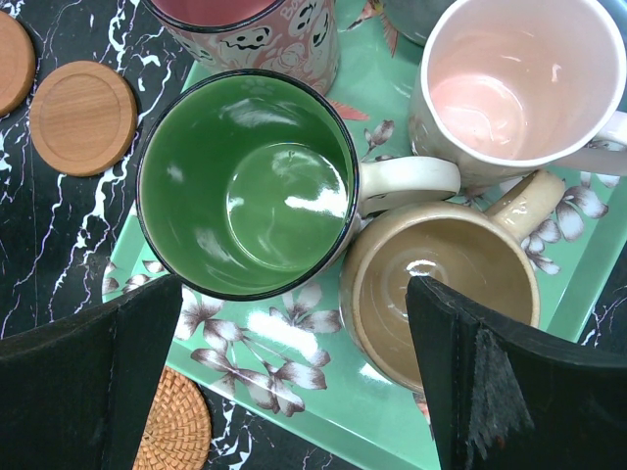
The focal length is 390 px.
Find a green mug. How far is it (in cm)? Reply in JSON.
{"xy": [256, 191], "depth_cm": 26.8}
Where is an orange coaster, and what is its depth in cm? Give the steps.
Position in the image: (83, 108)
Opposite edges: (83, 62), (83, 175)
Span in pixels = 175 − 62 = 113 px
Physical span ≈ 8.9 cm
Depth = focal length × physical span ÷ span in pixels = 390 × 8.9 ÷ 113 = 30.7 cm
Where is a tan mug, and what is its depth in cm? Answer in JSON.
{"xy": [464, 247], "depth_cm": 21.3}
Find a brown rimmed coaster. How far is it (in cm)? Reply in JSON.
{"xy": [177, 433], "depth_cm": 28.5}
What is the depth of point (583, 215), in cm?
25.2
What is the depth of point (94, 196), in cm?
30.2
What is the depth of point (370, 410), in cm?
26.8
